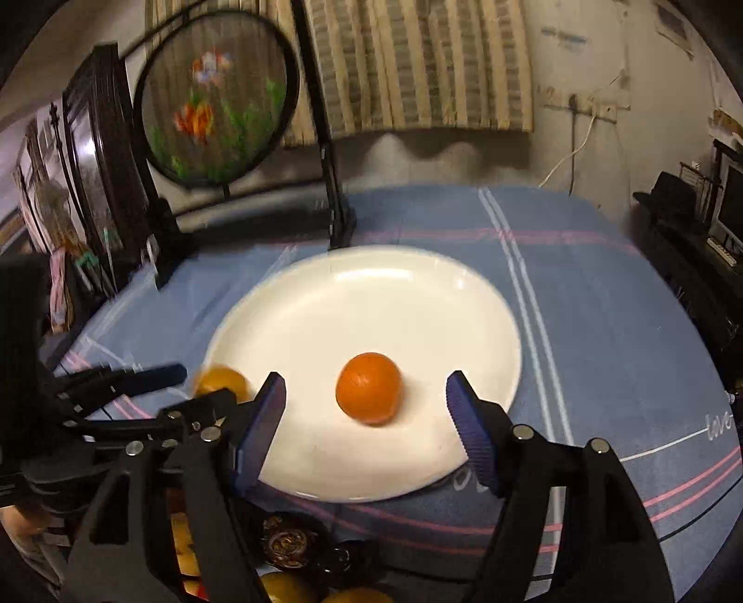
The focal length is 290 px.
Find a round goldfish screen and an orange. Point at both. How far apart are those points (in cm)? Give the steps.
Round goldfish screen: at (216, 100), depth ≈ 28.4 cm
Orange: at (369, 394), depth ≈ 16.8 cm
Offset in the image plane ≈ 40.2 cm
Depth offset = 28.4 - 16.8 = 11.6 cm
Straight-line distance = sqrt(offset in the image plane^2 + depth offset^2) = sqrt(40.2^2 + 11.6^2) = 41.8 cm
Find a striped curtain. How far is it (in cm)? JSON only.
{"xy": [418, 65], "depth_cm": 61.1}
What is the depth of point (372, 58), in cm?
65.6
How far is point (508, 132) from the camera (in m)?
0.75
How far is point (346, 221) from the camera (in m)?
0.40
